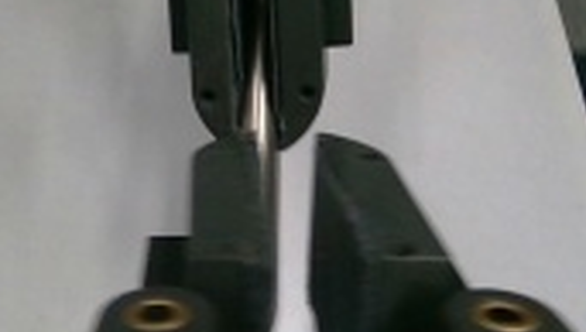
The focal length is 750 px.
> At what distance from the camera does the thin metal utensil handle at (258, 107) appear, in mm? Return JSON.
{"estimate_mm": 133}
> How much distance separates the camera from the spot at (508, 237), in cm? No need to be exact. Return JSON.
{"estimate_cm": 18}
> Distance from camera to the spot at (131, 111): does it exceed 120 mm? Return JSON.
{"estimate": true}
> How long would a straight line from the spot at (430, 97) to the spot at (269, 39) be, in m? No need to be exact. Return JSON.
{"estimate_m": 0.08}
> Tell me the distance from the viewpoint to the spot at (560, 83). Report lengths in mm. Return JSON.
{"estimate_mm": 212}
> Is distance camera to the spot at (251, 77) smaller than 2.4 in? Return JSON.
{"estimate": false}
